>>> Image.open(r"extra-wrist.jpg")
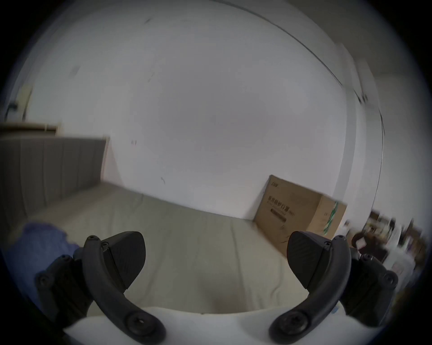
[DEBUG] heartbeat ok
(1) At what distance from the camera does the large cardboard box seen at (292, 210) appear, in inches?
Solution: about 31.6 inches
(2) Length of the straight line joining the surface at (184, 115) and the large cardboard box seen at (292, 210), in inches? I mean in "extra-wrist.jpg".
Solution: about 43.4 inches
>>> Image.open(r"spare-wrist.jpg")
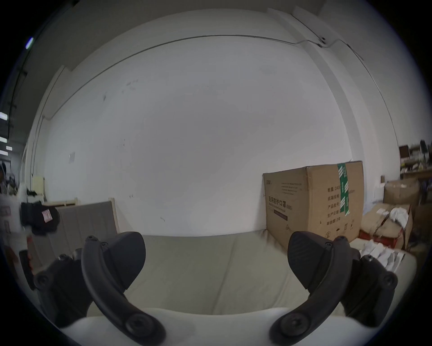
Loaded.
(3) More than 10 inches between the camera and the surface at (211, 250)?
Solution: yes
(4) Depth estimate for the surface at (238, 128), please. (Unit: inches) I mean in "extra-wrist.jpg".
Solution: about 40.4 inches
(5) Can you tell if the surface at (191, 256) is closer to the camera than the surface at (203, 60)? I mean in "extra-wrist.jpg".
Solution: yes
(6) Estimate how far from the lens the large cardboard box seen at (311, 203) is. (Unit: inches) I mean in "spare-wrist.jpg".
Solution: about 17.7 inches
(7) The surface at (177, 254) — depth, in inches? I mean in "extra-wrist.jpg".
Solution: about 19.5 inches
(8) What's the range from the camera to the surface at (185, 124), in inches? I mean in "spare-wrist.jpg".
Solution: about 43.7 inches
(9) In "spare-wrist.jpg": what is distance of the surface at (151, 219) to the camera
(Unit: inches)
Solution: about 41.6 inches
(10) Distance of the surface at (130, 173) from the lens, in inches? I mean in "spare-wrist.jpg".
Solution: about 43.0 inches
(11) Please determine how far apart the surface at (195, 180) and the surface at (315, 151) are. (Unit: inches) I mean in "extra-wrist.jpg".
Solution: about 52.9 inches
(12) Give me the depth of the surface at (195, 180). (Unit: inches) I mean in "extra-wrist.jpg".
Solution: about 40.9 inches
